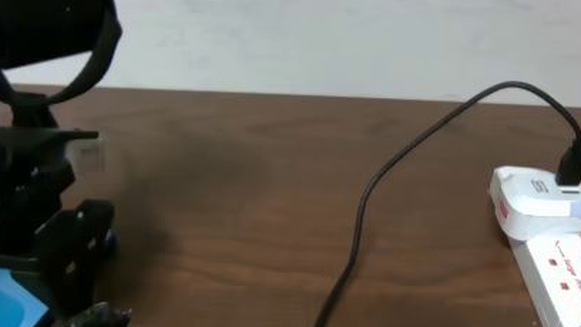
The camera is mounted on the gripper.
Is point 278,286 at less than 19 cm from the camera? Write 1 for yes and 0 for no.
0
How far away from the viewer does point 160,141 sit? (in cm) Roughly is fine. Number only.
53
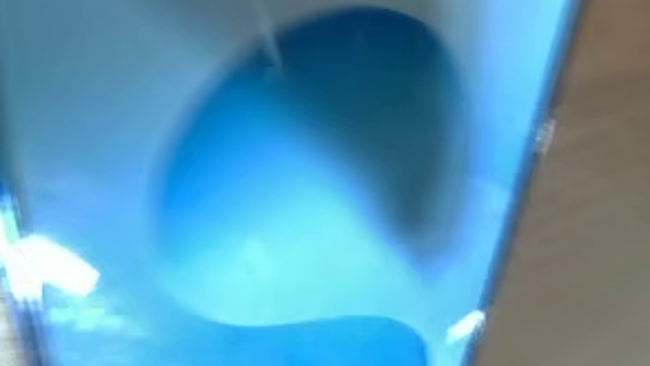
Is point 14,200 at less than 3.9 cm from the camera? Write 1 for yes and 0 for no.
0
How far away from the viewer does point 322,351 sit? (in cm) Roughly is fine. Number only.
12
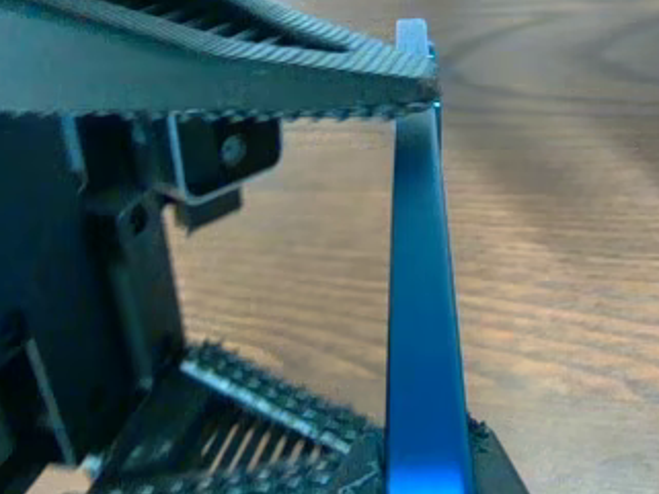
Is point 467,214 at less than 22 cm from the camera? Write 1 for yes and 0 for no.
0
How far away from the viewer does point 99,425 sit? (in cm) Roughly is fine. Number only.
16
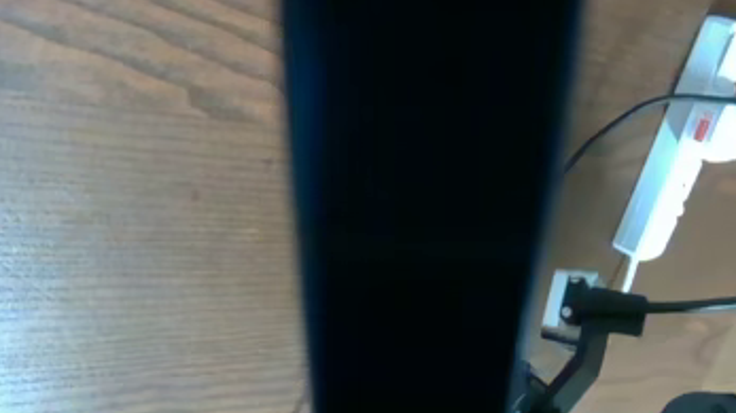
Is point 18,369 at less than 60 cm from the camera? Write 1 for yes and 0 for no.
1
How far away from the viewer does point 679,11 sit? (in cm) Roughly is fine. Number only.
51
